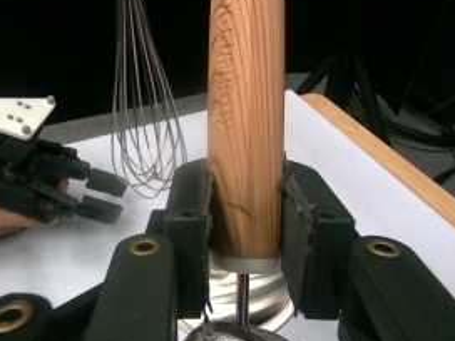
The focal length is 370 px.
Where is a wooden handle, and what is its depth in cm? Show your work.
Position in the image: (245, 77)
Edges: (209, 124), (283, 124)
Size in pixels = 283 − 209 = 74 px
Physical size ≈ 2.0 cm
Distance from the camera = focal length × physical size ÷ size in pixels = 370 × 2.0 ÷ 74 = 10.0 cm
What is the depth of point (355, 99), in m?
1.604
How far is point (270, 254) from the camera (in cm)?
9.4
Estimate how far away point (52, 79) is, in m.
1.246
